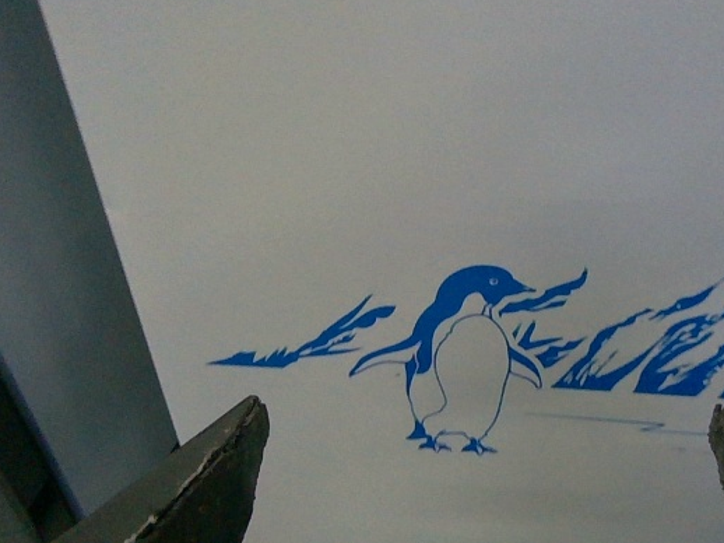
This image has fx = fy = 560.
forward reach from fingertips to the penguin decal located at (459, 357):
15 cm
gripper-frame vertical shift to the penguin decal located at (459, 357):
10 cm down
